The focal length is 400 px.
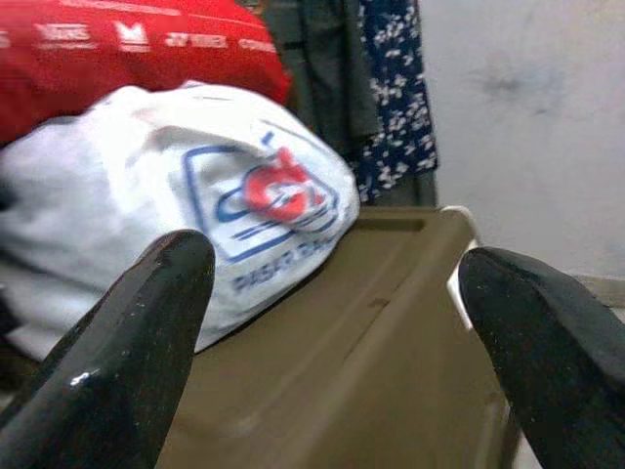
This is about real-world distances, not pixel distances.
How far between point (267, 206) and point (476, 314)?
271mm

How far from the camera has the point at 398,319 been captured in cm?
30.2

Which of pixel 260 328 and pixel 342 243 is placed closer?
pixel 260 328

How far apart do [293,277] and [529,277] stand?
305 millimetres

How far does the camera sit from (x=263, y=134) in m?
0.355

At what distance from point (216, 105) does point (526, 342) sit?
33.8 centimetres

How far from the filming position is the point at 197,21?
1.375ft

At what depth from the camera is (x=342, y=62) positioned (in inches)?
36.07

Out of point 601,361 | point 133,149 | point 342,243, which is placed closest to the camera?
point 601,361

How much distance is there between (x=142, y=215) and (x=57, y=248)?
0.278 ft

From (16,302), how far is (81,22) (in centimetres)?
24.8

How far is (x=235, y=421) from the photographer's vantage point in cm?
24.6

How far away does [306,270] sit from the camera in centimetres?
38.4

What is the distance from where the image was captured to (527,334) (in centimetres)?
7.4

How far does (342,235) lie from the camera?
48.7 cm

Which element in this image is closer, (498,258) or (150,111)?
(498,258)

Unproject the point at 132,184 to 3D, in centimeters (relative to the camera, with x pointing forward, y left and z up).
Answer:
(30.5, 14.3, 3.8)

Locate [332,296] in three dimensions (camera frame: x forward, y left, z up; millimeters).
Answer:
(364, -14, -58)

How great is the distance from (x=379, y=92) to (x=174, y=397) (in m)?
1.106

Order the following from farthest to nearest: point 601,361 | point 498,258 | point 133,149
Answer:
point 133,149 > point 498,258 > point 601,361

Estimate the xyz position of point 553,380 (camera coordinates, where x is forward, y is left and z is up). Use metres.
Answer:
(0.067, -0.040, -0.025)

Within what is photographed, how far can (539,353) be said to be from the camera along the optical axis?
70mm

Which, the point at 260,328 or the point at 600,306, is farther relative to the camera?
the point at 260,328
